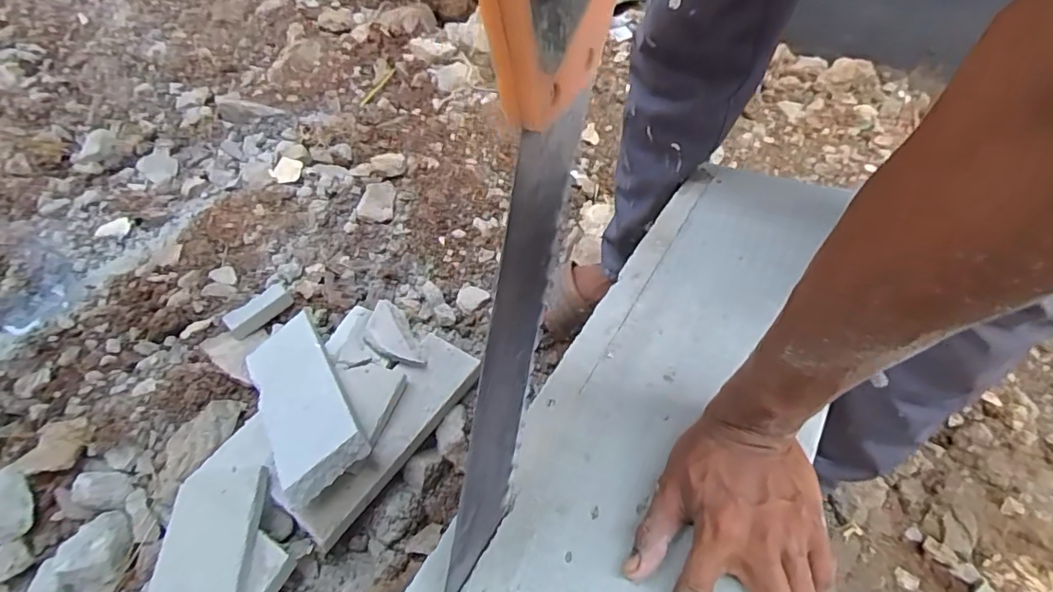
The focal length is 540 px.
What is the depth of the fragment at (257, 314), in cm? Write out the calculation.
Edge pixels: (230, 332), (290, 294)
Real span: about 11.1 cm
Span in the image = sqrt((290 - 230)^2 + (332 - 294)^2) = 71 px
Distance = focal length * real span / span in the image = 540 * 11.1 / 71 = 84.4 cm
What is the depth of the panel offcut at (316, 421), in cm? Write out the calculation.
Edge pixels: (265, 340), (331, 483)
Real span: about 19.9 cm
Span in the image = sqrt((331 - 265)^2 + (483 - 340)^2) = 157 px
Distance = focal length * real span / span in the image = 540 * 19.9 / 157 = 68.4 cm
